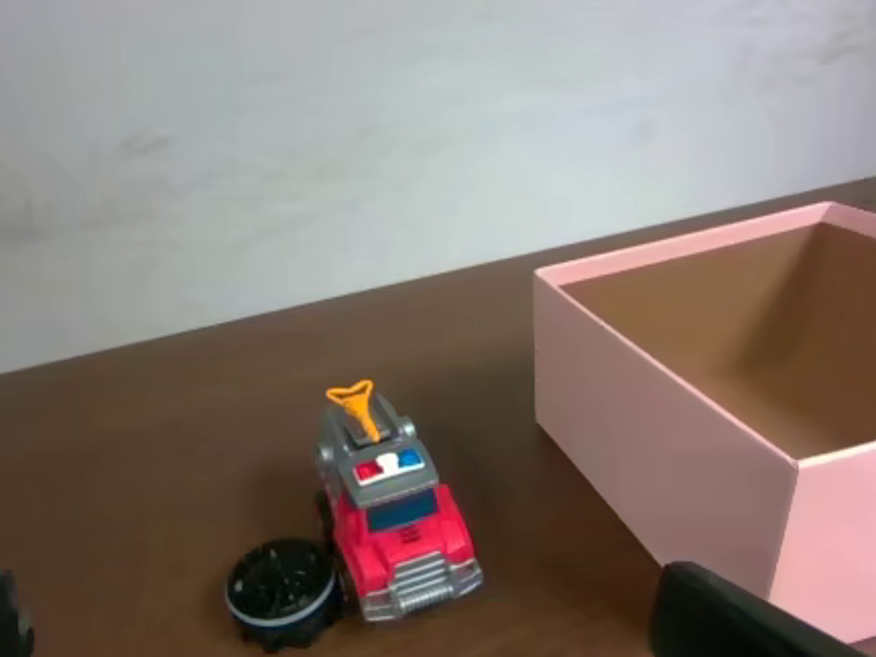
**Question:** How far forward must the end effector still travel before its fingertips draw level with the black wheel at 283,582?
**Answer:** 0.160 m

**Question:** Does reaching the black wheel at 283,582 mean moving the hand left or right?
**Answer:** left

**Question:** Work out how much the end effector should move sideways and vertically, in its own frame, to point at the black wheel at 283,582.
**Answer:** 0.028 m to the left; 0.152 m down

